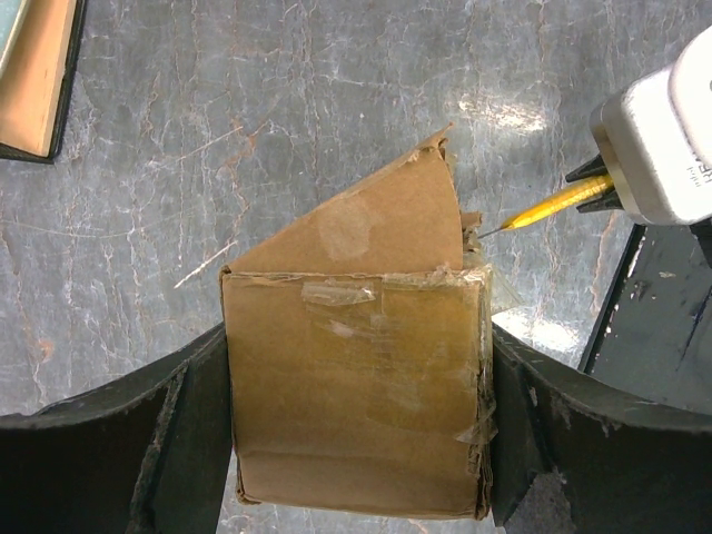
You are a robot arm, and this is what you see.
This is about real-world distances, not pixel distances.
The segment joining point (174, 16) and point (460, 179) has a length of 248 mm.
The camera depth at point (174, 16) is 325 mm.
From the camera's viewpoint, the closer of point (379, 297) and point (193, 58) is point (379, 297).
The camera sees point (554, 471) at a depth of 78 mm.
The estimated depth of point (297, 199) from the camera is 341 mm.
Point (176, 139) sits 340 mm from the camera.
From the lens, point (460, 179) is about 328 mm away.
